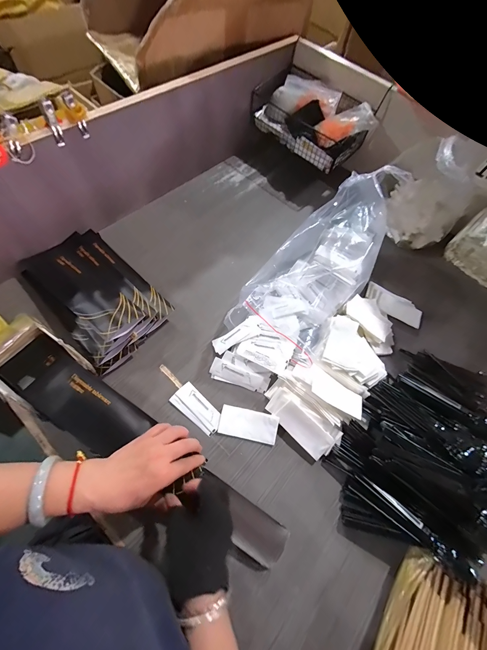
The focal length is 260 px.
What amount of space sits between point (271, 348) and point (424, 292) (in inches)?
16.04

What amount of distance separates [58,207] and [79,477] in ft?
1.754

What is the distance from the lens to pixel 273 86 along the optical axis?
678mm

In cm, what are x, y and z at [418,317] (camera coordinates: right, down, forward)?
(37.7, -1.7, 56.8)

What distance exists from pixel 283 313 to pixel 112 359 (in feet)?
1.060

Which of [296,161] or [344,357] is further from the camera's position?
[296,161]

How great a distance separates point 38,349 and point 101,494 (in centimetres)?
27.2

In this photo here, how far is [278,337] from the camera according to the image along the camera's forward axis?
0.497m

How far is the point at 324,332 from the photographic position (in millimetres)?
496

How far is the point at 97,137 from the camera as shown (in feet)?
1.546

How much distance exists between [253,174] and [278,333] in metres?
0.487

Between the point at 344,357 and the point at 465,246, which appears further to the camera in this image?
the point at 465,246

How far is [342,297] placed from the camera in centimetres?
52.1

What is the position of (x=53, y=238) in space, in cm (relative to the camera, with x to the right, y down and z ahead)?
(-44.6, -20.3, 61.9)

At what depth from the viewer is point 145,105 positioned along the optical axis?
48.6cm

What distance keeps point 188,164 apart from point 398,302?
59.2 cm

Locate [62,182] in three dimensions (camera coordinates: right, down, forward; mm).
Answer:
(-350, -275, 511)

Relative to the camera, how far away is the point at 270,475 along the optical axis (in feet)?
1.387

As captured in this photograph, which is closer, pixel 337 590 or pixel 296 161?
pixel 337 590

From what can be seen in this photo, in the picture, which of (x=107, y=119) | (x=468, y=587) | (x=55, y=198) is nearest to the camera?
(x=468, y=587)

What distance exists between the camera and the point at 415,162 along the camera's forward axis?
0.635 meters

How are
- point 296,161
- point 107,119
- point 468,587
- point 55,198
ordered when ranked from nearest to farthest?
point 468,587 < point 107,119 < point 55,198 < point 296,161

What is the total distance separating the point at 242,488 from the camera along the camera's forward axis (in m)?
0.409
